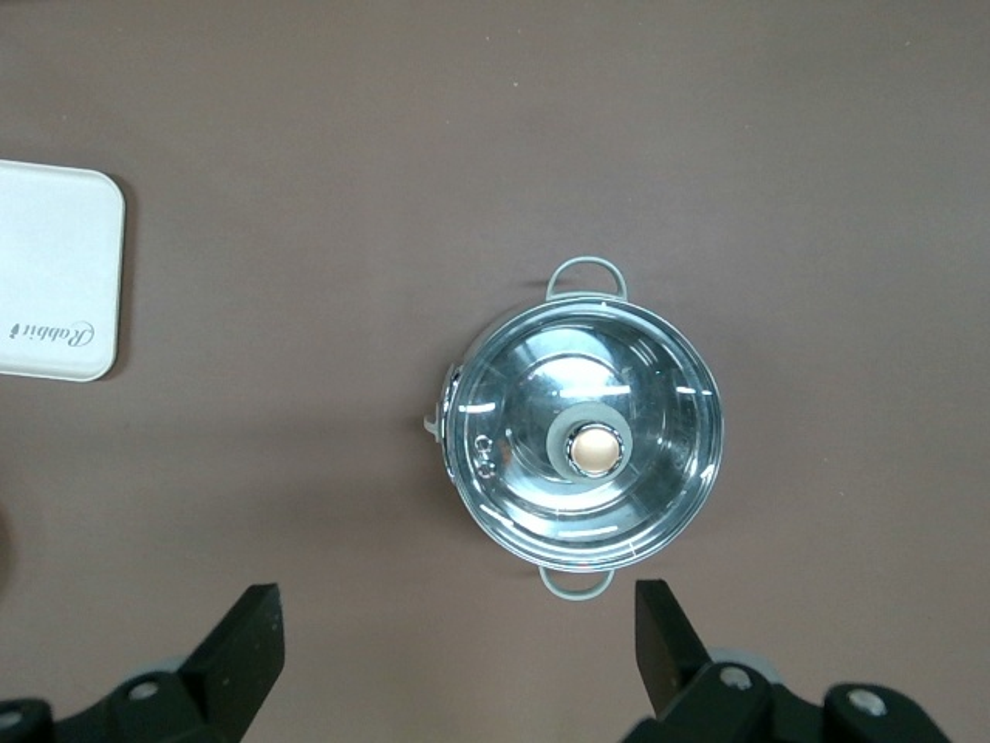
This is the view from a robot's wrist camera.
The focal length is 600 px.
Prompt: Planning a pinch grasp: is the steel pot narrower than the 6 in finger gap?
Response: no

